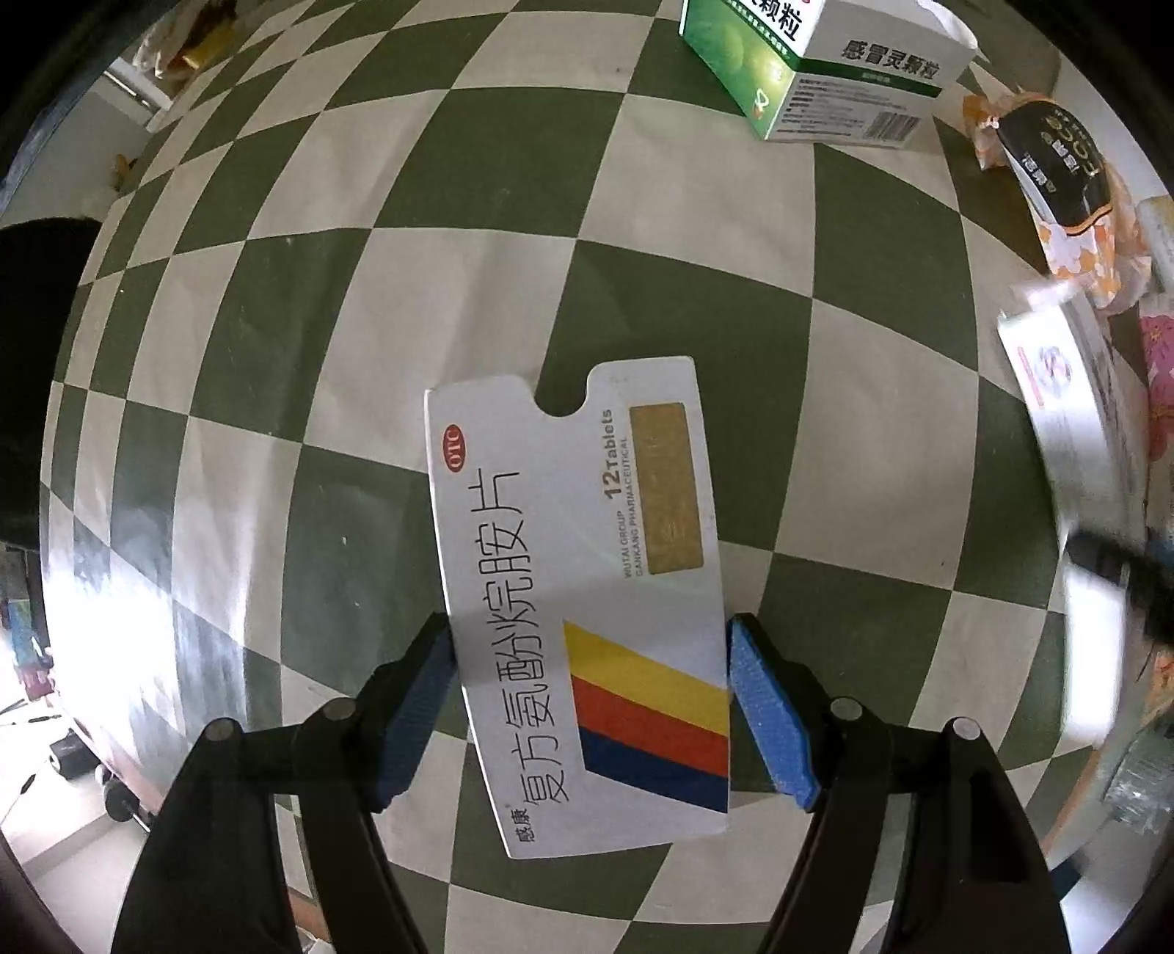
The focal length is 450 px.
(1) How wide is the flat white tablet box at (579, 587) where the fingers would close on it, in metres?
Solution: 0.068 m.
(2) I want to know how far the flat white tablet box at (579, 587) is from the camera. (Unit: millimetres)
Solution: 105 mm.
